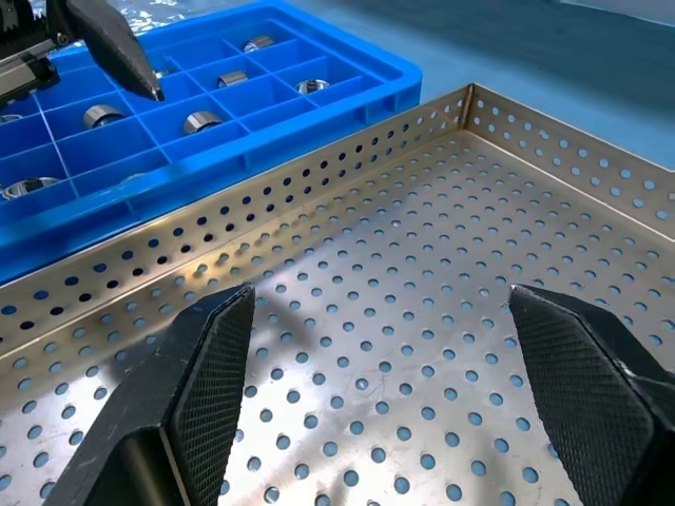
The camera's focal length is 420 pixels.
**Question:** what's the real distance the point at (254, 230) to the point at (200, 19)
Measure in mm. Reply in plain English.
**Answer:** Straight-line distance, the point at (254, 230) to the point at (200, 19): 258 millimeters.

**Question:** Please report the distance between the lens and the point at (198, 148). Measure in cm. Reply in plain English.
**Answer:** In camera coordinates, the point at (198, 148) has a depth of 29.3 centimeters.

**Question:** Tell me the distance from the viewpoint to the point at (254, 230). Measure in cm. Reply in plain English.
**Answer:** In camera coordinates, the point at (254, 230) has a depth of 27.5 centimeters.

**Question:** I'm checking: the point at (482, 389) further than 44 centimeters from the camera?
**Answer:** no

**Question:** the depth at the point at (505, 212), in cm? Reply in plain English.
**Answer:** The estimated depth of the point at (505, 212) from the camera is 28.3 centimeters.

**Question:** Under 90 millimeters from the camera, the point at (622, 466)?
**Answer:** yes

